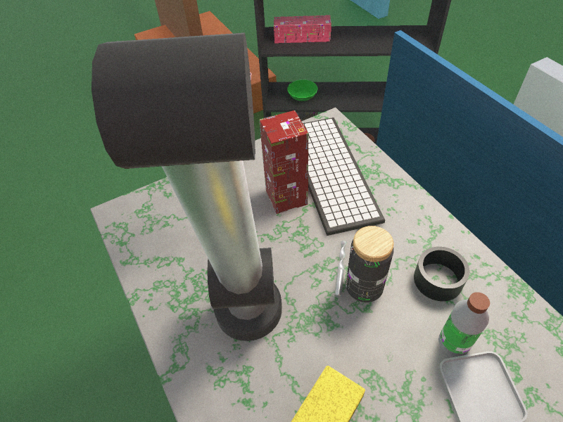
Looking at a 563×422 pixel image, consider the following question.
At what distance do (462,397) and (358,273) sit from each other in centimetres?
25.9

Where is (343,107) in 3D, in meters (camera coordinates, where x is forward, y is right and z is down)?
(1.826, 0.250, -0.416)

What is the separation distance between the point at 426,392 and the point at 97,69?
70.1 centimetres

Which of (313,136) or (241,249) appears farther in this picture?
(313,136)

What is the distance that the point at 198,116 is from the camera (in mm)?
311

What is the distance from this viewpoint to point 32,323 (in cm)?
183.0

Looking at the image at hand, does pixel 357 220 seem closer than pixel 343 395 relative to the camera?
No

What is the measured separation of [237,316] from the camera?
81.2 centimetres

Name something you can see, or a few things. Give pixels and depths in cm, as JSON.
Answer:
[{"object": "keyboard", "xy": [338, 181], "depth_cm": 104.4}, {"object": "box", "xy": [285, 160], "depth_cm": 89.7}, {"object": "jar", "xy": [369, 263], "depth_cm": 76.2}]

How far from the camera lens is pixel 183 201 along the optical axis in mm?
447

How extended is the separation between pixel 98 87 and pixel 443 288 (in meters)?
0.704

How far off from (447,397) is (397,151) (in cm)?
81.7

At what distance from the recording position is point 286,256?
3.081 ft

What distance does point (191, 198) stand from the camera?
0.427 metres

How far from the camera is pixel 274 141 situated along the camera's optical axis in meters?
0.852

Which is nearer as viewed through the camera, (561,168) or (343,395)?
(343,395)

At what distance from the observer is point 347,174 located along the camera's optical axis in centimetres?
105.7

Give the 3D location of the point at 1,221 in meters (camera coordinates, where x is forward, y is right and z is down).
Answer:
(2.179, -1.339, 0.052)
